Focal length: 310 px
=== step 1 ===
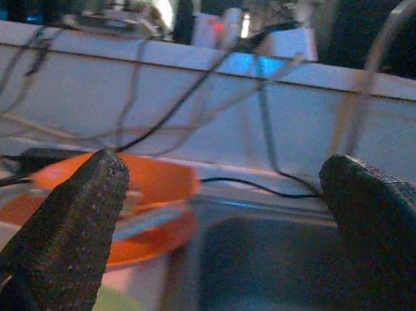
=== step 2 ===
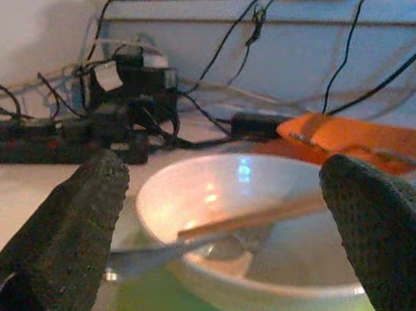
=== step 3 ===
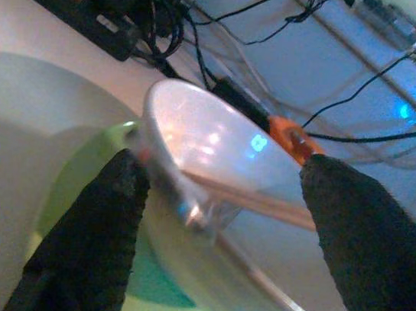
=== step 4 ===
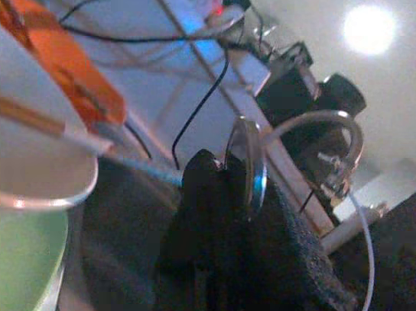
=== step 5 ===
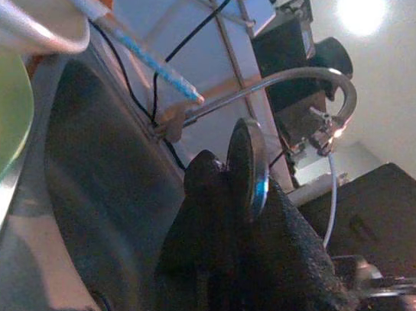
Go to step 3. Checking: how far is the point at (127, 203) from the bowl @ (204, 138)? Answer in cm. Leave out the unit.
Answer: 12.2
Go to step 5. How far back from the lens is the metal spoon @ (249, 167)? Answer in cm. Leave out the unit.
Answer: 7.2
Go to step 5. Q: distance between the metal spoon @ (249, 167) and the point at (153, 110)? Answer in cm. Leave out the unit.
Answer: 51.5
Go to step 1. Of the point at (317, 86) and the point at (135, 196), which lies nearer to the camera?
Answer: point at (135, 196)
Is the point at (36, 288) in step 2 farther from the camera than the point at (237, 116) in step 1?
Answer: no
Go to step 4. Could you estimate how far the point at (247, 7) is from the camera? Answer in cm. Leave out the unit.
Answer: 55.2
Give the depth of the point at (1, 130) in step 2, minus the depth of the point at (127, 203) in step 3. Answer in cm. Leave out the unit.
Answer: 32.6
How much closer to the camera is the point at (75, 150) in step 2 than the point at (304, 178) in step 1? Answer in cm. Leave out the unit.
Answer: 13.7
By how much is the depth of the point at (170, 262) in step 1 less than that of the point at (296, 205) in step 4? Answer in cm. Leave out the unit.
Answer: 38.3
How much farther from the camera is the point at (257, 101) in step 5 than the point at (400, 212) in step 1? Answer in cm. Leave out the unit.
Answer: 53.9
